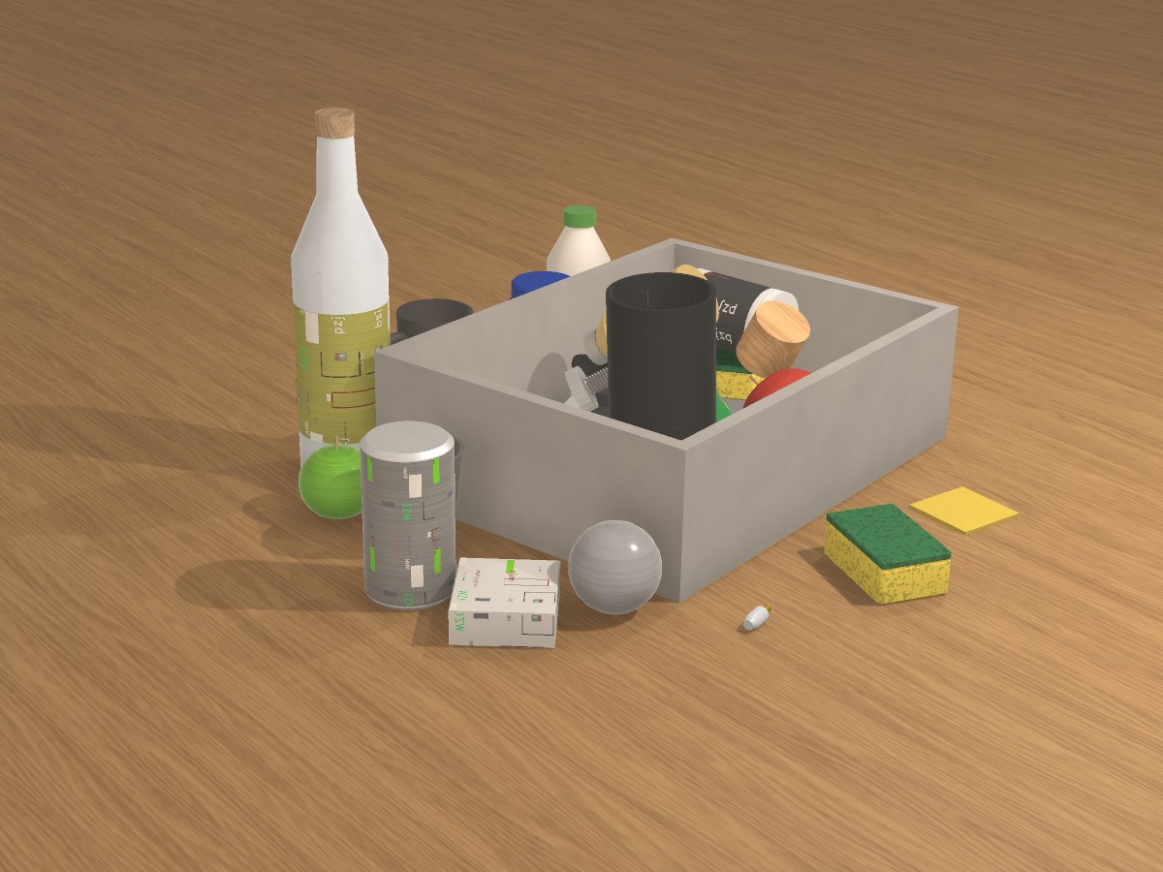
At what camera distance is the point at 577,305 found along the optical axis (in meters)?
1.671

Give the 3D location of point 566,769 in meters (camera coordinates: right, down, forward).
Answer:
(-0.009, 0.205, 1.170)

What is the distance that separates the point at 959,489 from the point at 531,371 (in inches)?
14.84

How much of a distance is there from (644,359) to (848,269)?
2.371ft

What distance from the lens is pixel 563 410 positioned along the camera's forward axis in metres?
1.389

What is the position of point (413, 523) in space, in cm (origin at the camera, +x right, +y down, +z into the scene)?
(-11.7, 6.1, 132.4)

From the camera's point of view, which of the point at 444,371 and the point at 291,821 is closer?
the point at 291,821

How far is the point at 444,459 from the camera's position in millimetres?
1320

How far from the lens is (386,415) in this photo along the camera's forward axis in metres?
1.508

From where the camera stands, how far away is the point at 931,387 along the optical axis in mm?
1614

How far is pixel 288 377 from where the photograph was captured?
1768mm

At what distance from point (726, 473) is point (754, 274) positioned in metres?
0.390

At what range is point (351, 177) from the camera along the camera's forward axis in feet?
4.820

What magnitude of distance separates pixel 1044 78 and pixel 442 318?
5.282 feet

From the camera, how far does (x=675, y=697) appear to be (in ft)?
4.106

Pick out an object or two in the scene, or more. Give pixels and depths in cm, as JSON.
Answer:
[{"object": "bottle", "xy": [337, 297], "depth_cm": 147.7}, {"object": "sponge", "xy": [887, 553], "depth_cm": 137.2}]

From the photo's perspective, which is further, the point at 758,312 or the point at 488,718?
the point at 758,312
